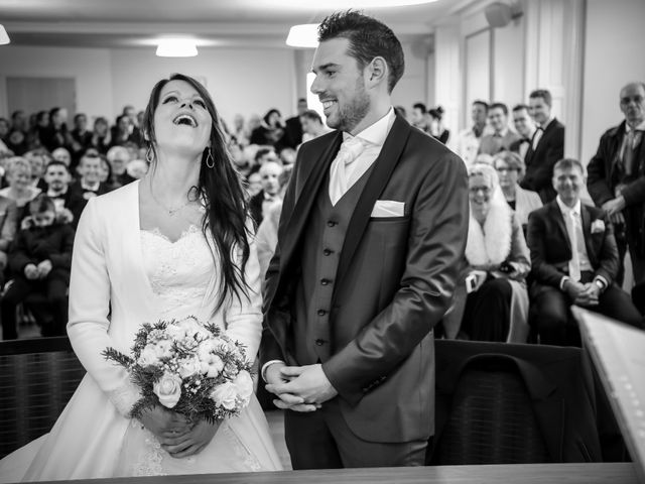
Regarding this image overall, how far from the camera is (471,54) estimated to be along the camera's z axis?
15156mm

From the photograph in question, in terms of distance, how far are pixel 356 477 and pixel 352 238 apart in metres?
0.73

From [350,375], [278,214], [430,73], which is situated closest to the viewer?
[350,375]

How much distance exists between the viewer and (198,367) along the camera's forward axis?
1791 millimetres

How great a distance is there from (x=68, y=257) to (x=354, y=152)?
4.23 metres

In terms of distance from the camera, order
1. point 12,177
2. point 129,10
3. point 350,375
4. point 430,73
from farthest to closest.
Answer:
point 430,73
point 129,10
point 12,177
point 350,375

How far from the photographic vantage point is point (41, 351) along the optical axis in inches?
90.5

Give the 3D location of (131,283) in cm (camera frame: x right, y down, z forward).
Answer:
(-53, 12, 219)

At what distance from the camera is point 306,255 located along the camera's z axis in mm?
2100

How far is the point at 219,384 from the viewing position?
1842 millimetres

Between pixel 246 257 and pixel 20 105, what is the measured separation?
21.1 metres

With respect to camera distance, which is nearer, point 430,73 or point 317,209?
point 317,209

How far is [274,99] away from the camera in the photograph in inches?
915

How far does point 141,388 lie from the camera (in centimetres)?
190

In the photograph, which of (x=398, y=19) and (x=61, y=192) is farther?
(x=398, y=19)

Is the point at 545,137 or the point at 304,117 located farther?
the point at 304,117

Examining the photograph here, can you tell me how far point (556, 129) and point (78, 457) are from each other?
6.64 meters

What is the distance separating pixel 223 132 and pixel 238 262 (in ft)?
1.32

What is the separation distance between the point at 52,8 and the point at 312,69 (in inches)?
498

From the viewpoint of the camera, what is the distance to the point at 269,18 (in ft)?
48.8

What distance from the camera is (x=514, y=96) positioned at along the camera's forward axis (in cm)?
1239

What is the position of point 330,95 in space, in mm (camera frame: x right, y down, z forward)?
(20, -385, 2051)

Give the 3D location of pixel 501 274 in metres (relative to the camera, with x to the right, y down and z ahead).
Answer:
(1.13, 0.21, 4.92)
